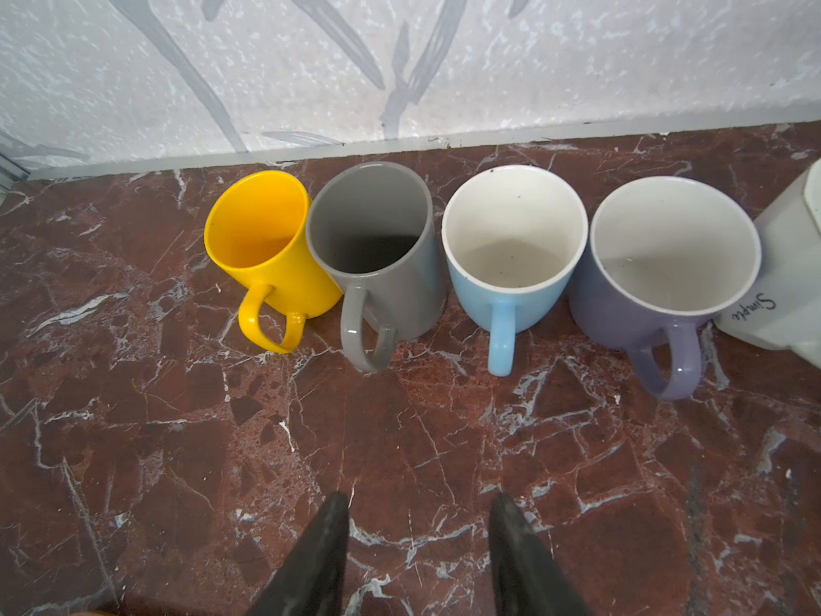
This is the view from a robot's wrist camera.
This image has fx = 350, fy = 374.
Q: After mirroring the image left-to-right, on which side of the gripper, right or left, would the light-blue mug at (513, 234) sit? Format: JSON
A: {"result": "left"}
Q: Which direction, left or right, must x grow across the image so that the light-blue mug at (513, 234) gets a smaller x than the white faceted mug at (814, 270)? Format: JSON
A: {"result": "right"}
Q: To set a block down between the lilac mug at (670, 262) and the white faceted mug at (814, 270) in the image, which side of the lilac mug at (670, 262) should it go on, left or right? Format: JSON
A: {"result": "right"}
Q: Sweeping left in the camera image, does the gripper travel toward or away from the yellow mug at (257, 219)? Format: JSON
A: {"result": "toward"}
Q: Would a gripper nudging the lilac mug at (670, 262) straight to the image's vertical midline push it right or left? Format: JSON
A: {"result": "left"}
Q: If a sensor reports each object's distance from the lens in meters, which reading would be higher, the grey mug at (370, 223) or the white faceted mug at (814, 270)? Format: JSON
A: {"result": "the grey mug"}
